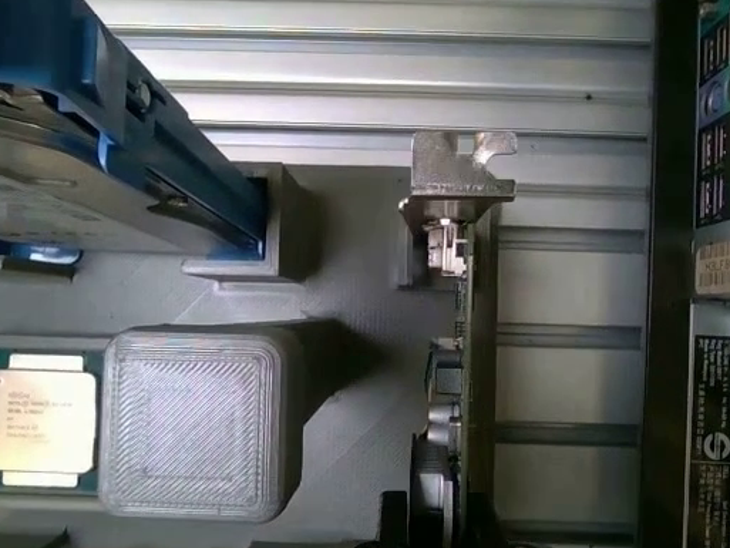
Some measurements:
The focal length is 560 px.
* **the grey holder at (352, 414) distance from lens:** 0.22 metres.
* **the table at (363, 60) distance from lens:** 0.24 metres.
* **the surface at (219, 538) distance from lens:** 0.22 metres.
